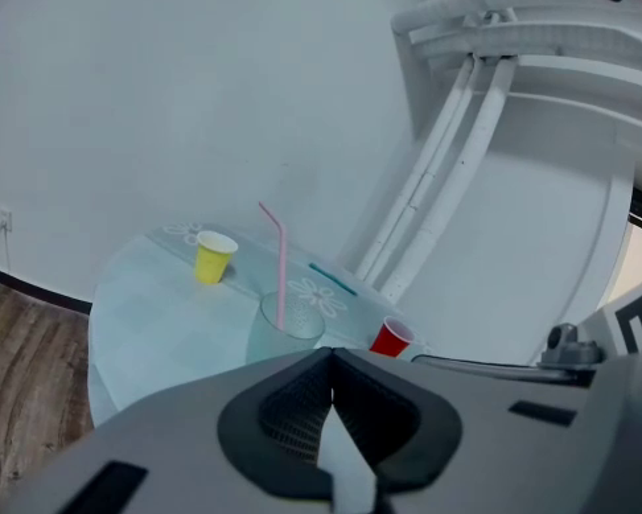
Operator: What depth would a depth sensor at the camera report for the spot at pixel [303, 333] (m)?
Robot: The camera is 0.218 metres from the spot at pixel [303, 333].
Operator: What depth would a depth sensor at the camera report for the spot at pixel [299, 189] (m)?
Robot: The camera is 0.886 metres from the spot at pixel [299, 189].
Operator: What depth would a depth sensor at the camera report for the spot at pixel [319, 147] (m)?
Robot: The camera is 0.831 metres from the spot at pixel [319, 147].
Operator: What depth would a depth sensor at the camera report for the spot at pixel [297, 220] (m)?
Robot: The camera is 0.951 metres from the spot at pixel [297, 220].
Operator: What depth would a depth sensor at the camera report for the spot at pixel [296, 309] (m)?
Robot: The camera is 0.232 metres from the spot at pixel [296, 309].
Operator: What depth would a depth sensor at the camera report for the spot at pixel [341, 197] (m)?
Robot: The camera is 0.999 metres from the spot at pixel [341, 197].
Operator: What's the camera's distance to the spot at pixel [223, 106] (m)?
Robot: About 0.594 metres.
